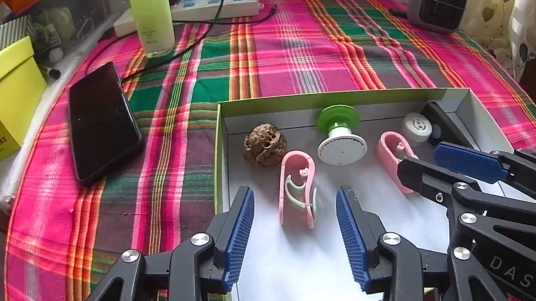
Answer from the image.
An arm moving in from the image's right side grabs the first object it reaches horizontally. Which is it, the white round cap seen at 417,126 or the power strip?
1) the white round cap 2) the power strip
1)
In a y-up frame laid over the photo, is the y component of the offset vector from the power strip toward the brown walnut positive or negative?
1) positive 2) negative
2)
Using a depth slice that isolates whichever of the power strip and the green-and-white spool is nearer, would the slice contain the green-and-white spool?
1) no 2) yes
2)
Once the picture is given a quarter turn to the left, is the black phone positioned lower or higher than the white round cap seen at 417,126?
1) lower 2) higher
1)
If you traced a finger across the picture starting from its right side, would it hit the black phone after the green-and-white spool?
1) no 2) yes
2)
If a person looks straight into the lens, is the green-and-white spool on their right side relative to the power strip?
1) no 2) yes
1)
